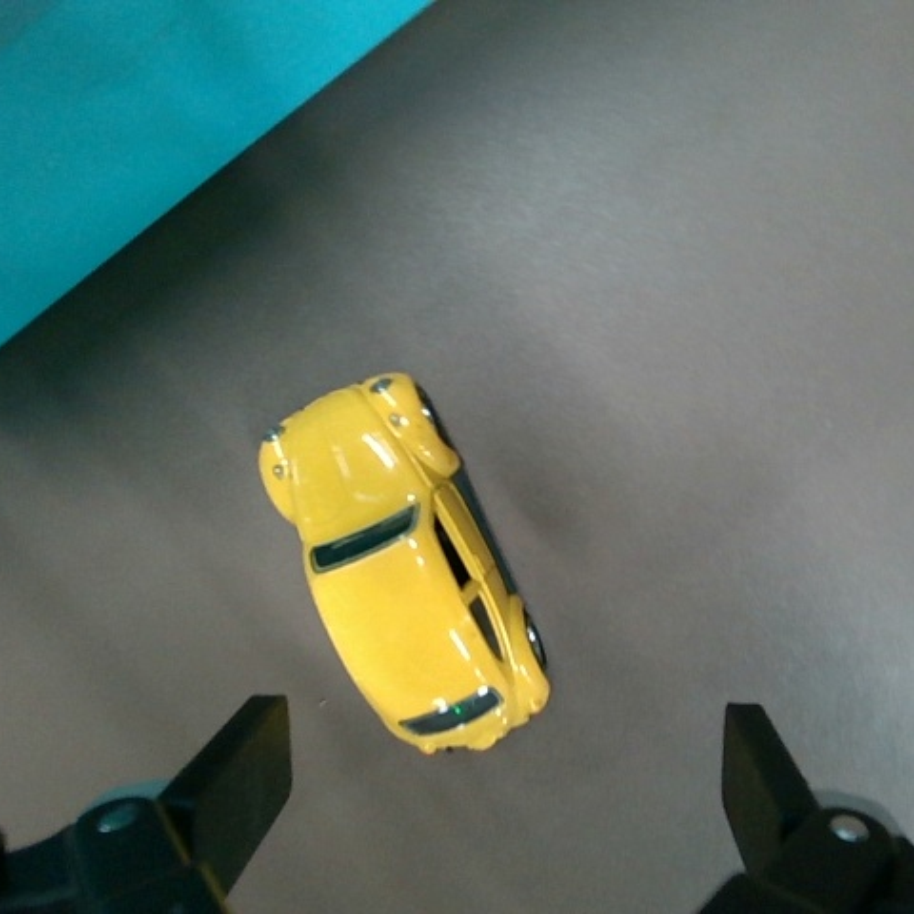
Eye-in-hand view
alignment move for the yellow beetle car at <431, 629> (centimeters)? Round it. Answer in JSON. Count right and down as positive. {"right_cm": -2, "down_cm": -2}
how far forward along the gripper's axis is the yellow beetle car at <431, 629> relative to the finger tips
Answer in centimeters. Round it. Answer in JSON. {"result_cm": 2}
